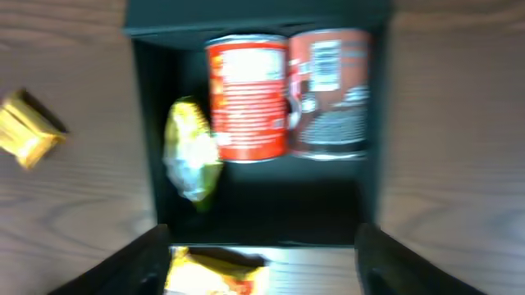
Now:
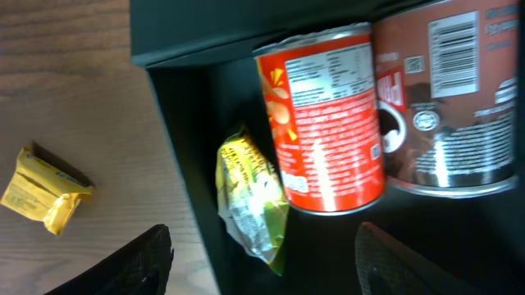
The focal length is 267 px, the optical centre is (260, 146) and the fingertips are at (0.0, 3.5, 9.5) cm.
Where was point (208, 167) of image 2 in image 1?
[161, 124]
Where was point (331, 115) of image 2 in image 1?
[249, 91]
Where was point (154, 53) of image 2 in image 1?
[139, 28]
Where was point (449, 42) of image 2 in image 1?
[322, 57]
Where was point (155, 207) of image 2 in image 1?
[117, 158]
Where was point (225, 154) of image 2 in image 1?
[176, 113]
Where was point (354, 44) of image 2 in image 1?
[270, 47]
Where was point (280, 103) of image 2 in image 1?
[217, 80]
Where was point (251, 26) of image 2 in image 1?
[203, 23]
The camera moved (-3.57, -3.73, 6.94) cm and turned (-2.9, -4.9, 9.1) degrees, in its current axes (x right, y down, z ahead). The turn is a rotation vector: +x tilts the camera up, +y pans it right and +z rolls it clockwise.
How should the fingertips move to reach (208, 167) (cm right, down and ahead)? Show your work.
In image 1: (161, 124)
Lens distortion: small
With the camera's turn undone = (161, 124) rotated by (2.9, 4.9, -9.1) degrees = (183, 125)
Disparity in y = 125 - 167 = -42 px
Pixels from centre = 125 - 146 = -21 px
Depth = (focal length * move down - pixels from centre * move ahead) / disparity = (267 * (-3.73) - (-21) * 6.94) / (-42) = (-995.91 - (-145.74)) / (-42) = -850.17 / (-42) = 20.2 cm
Right of the camera = (x - centre x) * depth / focal length = (208 - 260) * 20.2 / 267 = -3.9 cm
Down from the camera = (y - centre y) * depth / focal length = (167 - 146) * 20.2 / 267 = 1.6 cm
Offset = (right, down, depth) - fingertips = (-3.9, 1.6, 20.2) - (0.0, 3.5, 9.5) = (-3.9, -1.9, 10.7) cm
If I closed now, would that point be between the fingertips? no
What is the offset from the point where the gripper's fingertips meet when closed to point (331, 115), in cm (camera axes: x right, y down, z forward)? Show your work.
In image 1: (249, 91)
Lens distortion: small
With the camera's turn undone = (249, 91) rotated by (2.9, 4.9, -9.1) degrees = (262, 78)
Disparity in x = 262 - 331 = -69 px
Pixels from centre = 262 - 260 = 2 px
Depth = (focal length * move right - pixels from centre * move ahead) / disparity = (267 * (-3.57) - 2 * 6.94) / (-69) = (-953.19 - 13.88) / (-69) = -967.07 / (-69) = 14.0 cm
Right of the camera = (x - centre x) * depth / focal length = (331 - 260) * 14.0 / 267 = 3.7 cm
Down from the camera = (y - centre y) * depth / focal length = (115 - 146) * 14.0 / 267 = -1.6 cm
Offset = (right, down, depth) - fingertips = (3.7, -1.6, 14.0) - (0.0, 3.5, 9.5) = (3.7, -5.1, 4.5) cm
If I closed now, would that point be between the fingertips? no
